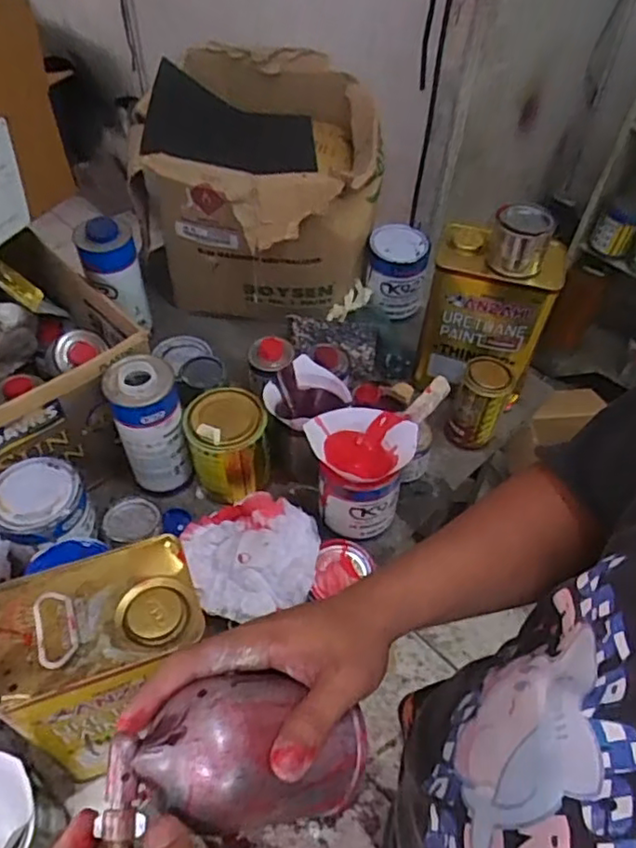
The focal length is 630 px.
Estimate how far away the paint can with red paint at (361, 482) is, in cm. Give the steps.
Endpoints: (360, 407), (360, 541)
True size ≈ 17.2 cm
Apparent size = 541 - 407 = 134 px
Depth = focal length * true size / apparent size = 630 * 17.2 / 134 = 80.9 cm
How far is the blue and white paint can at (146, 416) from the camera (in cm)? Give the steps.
Endpoints: (129, 356), (178, 491)
True size ≈ 18.7 cm
Apparent size = sqrt((178 - 129)^2 + (491 - 356)^2) = 144 px
Depth = focal length * true size / apparent size = 630 * 18.7 / 144 = 81.8 cm
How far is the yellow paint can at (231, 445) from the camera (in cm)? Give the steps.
Endpoints: (225, 386), (225, 504)
True size ≈ 15.9 cm
Apparent size = 504 - 386 = 118 px
Depth = focal length * true size / apparent size = 630 * 15.9 / 118 = 84.9 cm
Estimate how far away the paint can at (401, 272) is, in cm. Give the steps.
Endpoints: (402, 223), (389, 319)
True size ≈ 16.9 cm
Apparent size = sqrt((402 - 389)^2 + (319 - 223)^2) = 97 px
Depth = focal length * true size / apparent size = 630 * 16.9 / 97 = 109.8 cm
